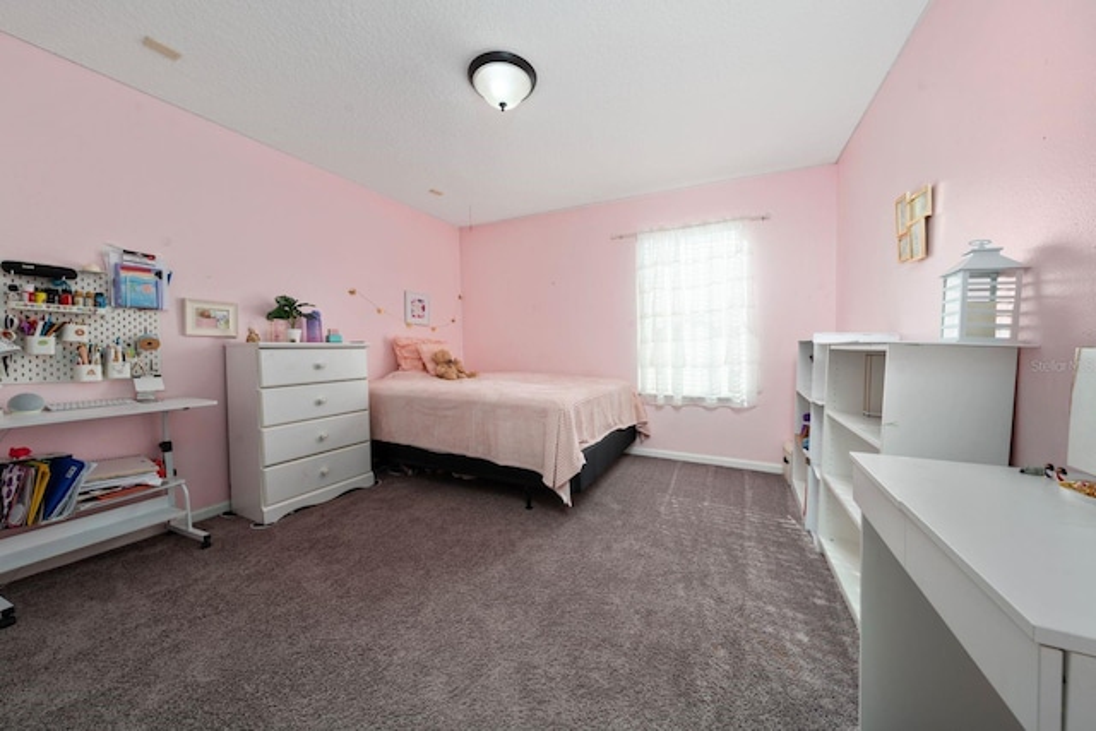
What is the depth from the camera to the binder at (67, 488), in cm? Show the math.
Edge pixels: (67, 455), (56, 519)
Actual span parallel to the image plane ≈ 27.4 cm
Apparent span = √((67 − 56)² + (519 − 455)²) = 65 px
Focal length ≈ 380 px
Depth = focal length × actual span / apparent span = 380 × 27.4 / 65 = 160.2 cm
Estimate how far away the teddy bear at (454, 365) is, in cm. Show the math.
Edge pixels: (438, 349), (473, 378)
Actual span parallel to the image plane ≈ 39.9 cm
Apparent span = √((473 − 438)² + (378 − 349)²) = 45 px
Depth = focal length × actual span / apparent span = 380 × 39.9 / 45 = 336.9 cm
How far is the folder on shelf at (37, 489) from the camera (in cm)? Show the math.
Edge pixels: (43, 461), (33, 525)
Actual span parallel to the image plane ≈ 26.4 cm
Apparent span = √((43 − 33)² + (525 − 461)²) = 65 px
Depth = focal length × actual span / apparent span = 380 × 26.4 / 65 = 154.3 cm
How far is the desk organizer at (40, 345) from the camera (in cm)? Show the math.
Edge pixels: (23, 345), (56, 345)
Actual span parallel to the image plane ≈ 14.4 cm
Apparent span = 56 − 23 = 33 px
Depth = focal length × actual span / apparent span = 380 × 14.4 / 33 = 165.8 cm
